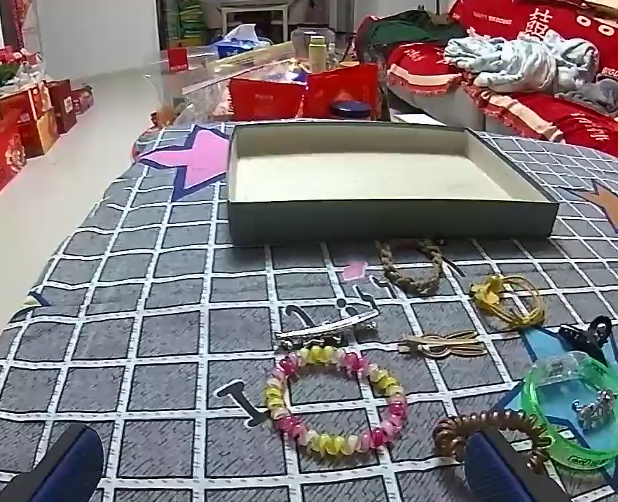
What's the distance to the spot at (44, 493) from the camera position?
6.5 cm
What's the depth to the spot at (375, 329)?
25.3 cm
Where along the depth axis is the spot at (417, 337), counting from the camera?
24.0 cm
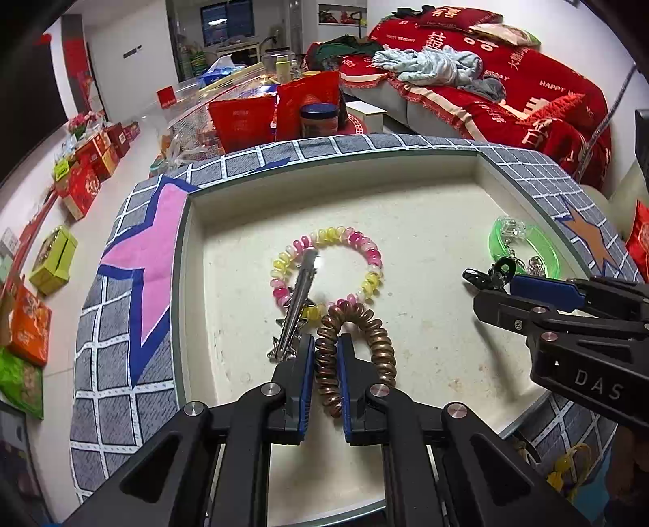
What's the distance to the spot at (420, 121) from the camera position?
112.4 cm
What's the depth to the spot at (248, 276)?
15.8 cm
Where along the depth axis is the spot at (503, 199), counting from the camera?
20.0 cm
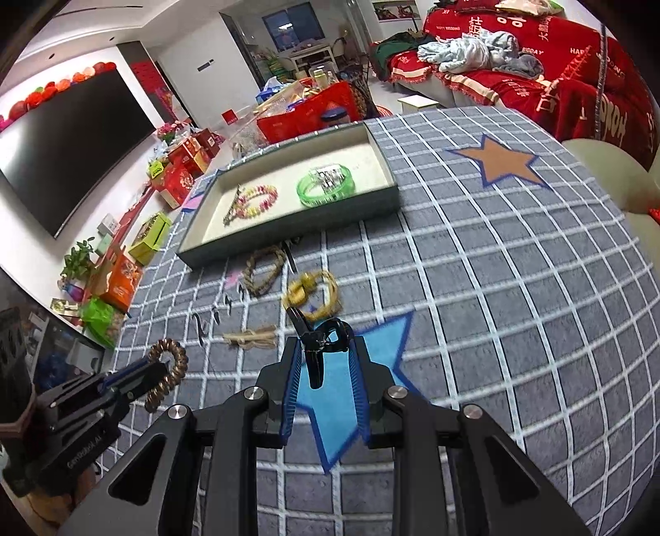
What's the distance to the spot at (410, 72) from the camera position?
138.3 cm
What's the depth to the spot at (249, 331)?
23.0 cm
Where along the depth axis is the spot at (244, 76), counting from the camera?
323.4 cm
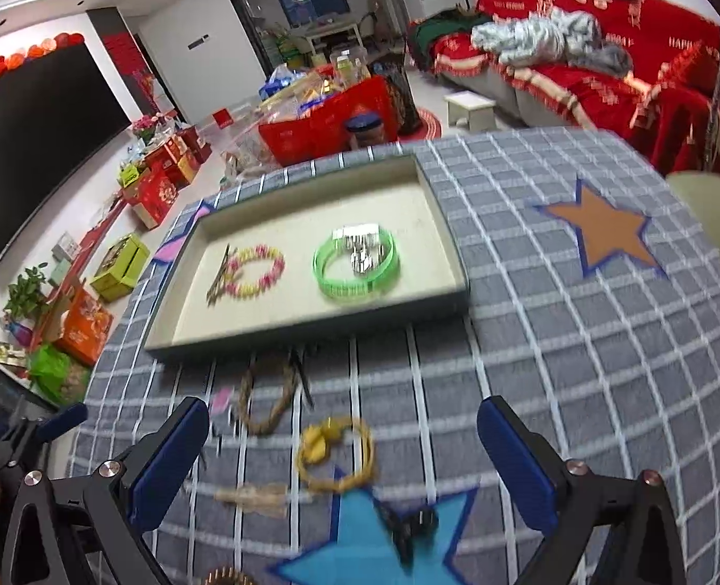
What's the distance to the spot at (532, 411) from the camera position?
16.7 cm
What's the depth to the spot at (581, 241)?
23.7 cm
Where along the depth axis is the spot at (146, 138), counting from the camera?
213.9 cm
